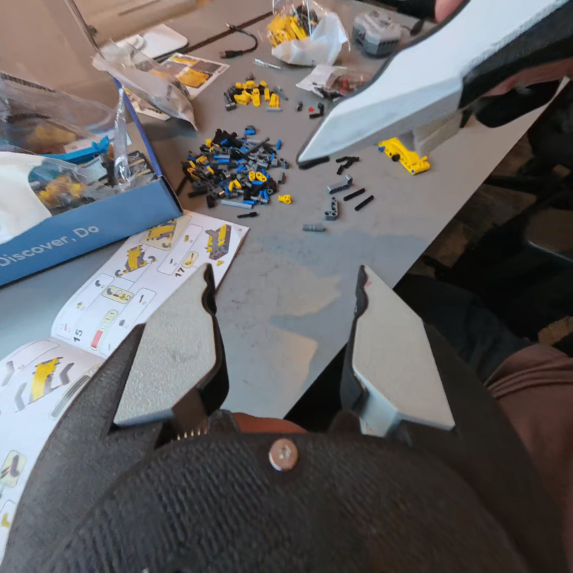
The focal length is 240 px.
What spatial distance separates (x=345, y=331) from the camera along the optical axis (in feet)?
0.751

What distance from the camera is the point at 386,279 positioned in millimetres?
252

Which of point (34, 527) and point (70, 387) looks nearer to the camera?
point (34, 527)

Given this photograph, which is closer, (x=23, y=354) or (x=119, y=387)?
(x=119, y=387)

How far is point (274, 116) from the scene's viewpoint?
380mm

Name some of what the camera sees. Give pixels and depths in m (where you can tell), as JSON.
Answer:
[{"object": "open instruction booklet", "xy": [149, 279], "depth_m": 0.251}, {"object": "black cable", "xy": [232, 54]}]

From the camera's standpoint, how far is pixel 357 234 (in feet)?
0.912

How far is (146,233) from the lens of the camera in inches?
11.08

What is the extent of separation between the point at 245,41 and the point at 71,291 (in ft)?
1.904

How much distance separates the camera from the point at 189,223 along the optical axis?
287 millimetres

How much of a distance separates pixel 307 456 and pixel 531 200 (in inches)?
65.23

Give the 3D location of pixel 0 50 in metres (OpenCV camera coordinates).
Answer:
(-0.340, -0.281, 0.286)

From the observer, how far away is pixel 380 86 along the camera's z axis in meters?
0.089

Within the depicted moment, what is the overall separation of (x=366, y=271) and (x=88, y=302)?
26.0 centimetres

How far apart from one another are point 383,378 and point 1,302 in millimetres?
367

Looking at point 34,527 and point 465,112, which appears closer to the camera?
point 34,527

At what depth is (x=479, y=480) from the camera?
0.049 meters

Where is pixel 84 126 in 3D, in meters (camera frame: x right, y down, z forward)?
(-0.222, -0.176, 0.264)
